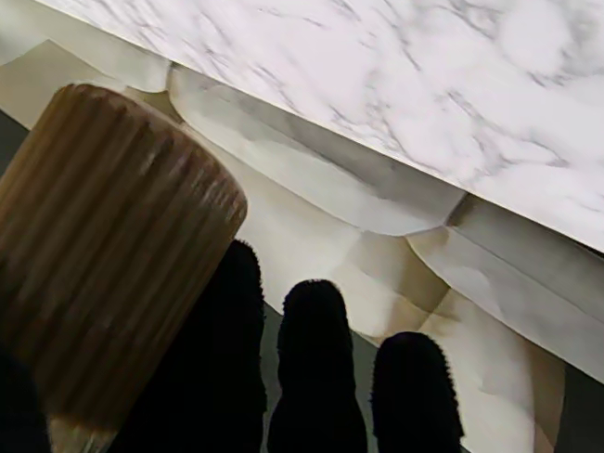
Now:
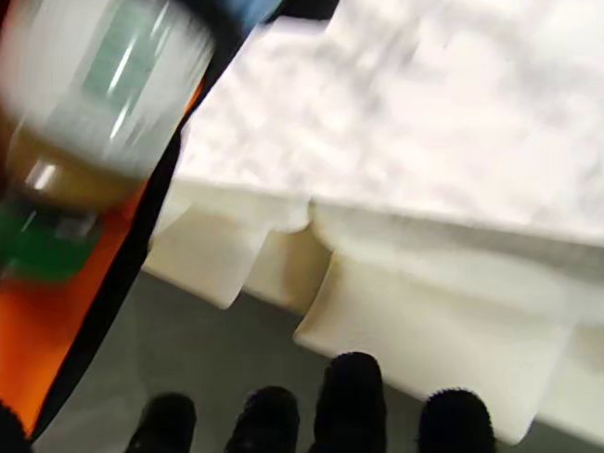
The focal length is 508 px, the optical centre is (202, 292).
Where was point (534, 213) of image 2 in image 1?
[335, 112]
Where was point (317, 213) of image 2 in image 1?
[175, 80]
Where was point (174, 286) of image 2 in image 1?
[17, 124]
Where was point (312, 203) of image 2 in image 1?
[171, 70]
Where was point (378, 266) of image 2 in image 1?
[220, 146]
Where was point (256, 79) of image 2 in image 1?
out of view
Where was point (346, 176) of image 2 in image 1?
[186, 35]
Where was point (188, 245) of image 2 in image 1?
[40, 82]
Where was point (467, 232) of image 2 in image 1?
[301, 130]
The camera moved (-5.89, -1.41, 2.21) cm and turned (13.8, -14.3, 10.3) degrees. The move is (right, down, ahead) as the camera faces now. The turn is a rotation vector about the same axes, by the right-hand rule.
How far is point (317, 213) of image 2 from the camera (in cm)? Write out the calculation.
Match in image 1: (175, 80)
Lens distortion: small
With the camera's turn undone = (175, 80) rotated by (-13.8, 14.3, -10.3) degrees = (275, 208)
Disparity in x = 275 - 317 = -42 px
Pixels from centre = 275 - 202 = 73 px
Depth = (focal length × move right - pixels from centre × move ahead) / disparity = (508 × (-5.89) - 73 × 2.21) / (-42) = (-2992.12 - 161.33) / (-42) = -3153.45 / (-42) = 75.1 cm
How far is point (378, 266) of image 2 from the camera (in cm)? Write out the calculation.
Match in image 1: (220, 146)
Lens distortion: small
With the camera's turn undone = (220, 146) rotated by (-13.8, 14.3, -10.3) degrees = (332, 257)
Disparity in x = 332 - 378 = -46 px
Pixels from centre = 332 - 202 = 130 px
Depth = (focal length × move right - pixels from centre × move ahead) / disparity = (508 × (-5.89) - 130 × 2.21) / (-46) = (-2992.12 - 287.3) / (-46) = -3279.42 / (-46) = 71.3 cm
